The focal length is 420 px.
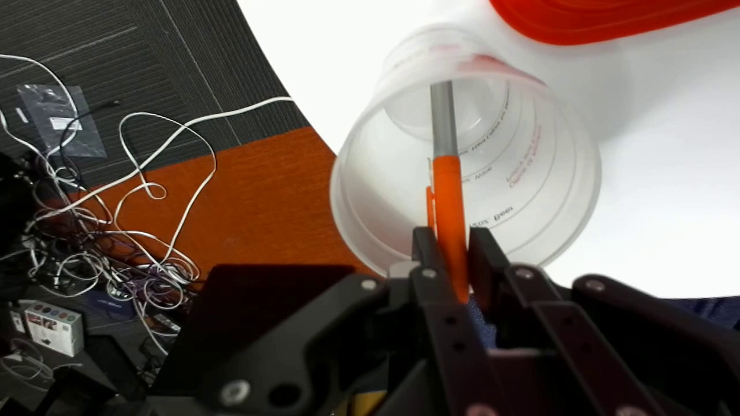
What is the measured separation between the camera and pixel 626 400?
0.072m

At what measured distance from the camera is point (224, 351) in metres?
1.049

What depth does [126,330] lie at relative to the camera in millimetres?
1460

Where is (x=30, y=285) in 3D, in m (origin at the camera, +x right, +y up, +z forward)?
(-1.074, -0.239, 1.330)

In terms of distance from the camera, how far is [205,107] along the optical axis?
97.4 cm

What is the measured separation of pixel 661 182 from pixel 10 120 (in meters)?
1.330

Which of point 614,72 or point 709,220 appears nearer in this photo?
point 614,72

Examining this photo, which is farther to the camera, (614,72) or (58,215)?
(58,215)

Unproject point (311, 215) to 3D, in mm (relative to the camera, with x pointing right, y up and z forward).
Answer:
(-163, -19, 1130)

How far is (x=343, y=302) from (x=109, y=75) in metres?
1.073

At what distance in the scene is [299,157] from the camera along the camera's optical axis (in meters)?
1.028

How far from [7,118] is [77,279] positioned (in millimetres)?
506

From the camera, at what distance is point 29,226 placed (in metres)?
1.203

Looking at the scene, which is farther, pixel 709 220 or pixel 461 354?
pixel 709 220

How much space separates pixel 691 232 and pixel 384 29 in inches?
9.97

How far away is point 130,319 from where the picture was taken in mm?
1404

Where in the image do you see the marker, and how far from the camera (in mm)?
(449,196), 166 mm

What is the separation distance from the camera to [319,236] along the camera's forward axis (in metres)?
1.169
